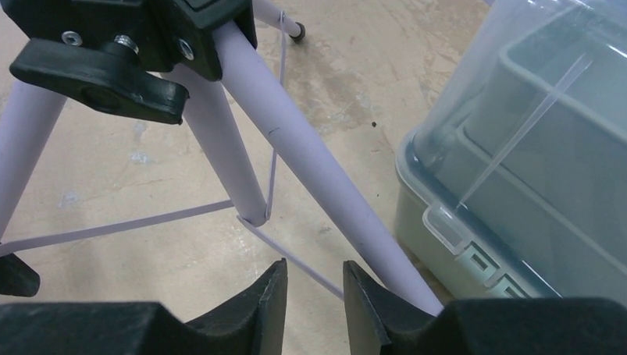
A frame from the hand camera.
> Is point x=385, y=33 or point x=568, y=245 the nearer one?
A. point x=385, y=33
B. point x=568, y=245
B
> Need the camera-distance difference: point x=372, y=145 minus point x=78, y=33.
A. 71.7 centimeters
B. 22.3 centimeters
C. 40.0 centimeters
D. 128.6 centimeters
B
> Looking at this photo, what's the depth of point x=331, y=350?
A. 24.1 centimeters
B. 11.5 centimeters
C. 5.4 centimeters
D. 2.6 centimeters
A
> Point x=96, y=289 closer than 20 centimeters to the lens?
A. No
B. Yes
A
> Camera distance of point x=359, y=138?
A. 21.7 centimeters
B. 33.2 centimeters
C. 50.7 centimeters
B
